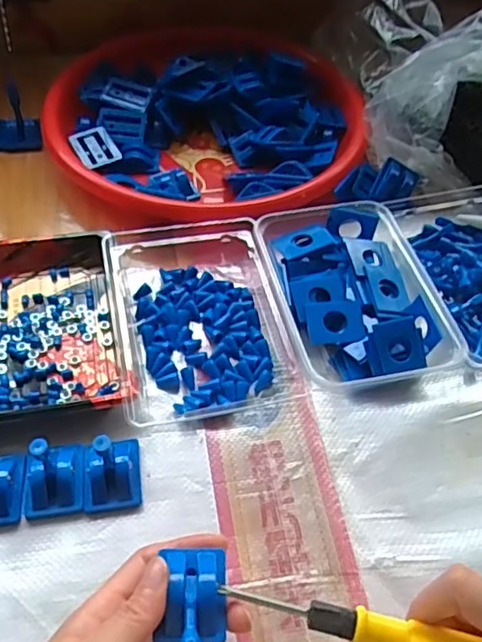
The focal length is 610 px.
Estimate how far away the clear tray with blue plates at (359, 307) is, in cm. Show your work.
Opposite edges: (325, 206), (396, 382)
Physical size ≈ 14.2 cm
Size in pixels = √((396 - 325)² + (382 - 206)²) = 190 px
Distance from the camera = focal length · physical size / size in pixels = 610 · 14.2 / 190 = 45.6 cm
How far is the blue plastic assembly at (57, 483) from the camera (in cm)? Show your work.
Opposite edges: (41, 437), (41, 519)
Physical size ≈ 4.7 cm
Size in pixels = 519 - 437 = 82 px
Distance from the camera = focal length · physical size / size in pixels = 610 · 4.7 / 82 = 35.0 cm
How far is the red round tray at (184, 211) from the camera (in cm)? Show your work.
Opposite edges: (40, 125), (367, 125)
Physical size ≈ 31.3 cm
Size in pixels = 367 - 40 = 327 px
Distance from the camera = focal length · physical size / size in pixels = 610 · 31.3 / 327 = 58.4 cm
